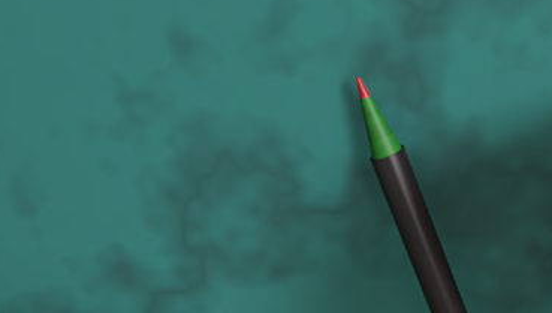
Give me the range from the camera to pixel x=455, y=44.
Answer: Pixel x=455, y=44 is at a depth of 0.199 m.
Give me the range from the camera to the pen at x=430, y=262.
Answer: The pen at x=430, y=262 is at a depth of 0.206 m.
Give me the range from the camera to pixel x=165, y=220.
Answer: Pixel x=165, y=220 is at a depth of 0.223 m.
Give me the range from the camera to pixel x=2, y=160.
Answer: Pixel x=2, y=160 is at a depth of 0.224 m.
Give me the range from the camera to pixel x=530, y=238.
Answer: Pixel x=530, y=238 is at a depth of 0.211 m.
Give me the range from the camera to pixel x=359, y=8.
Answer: Pixel x=359, y=8 is at a depth of 0.200 m.
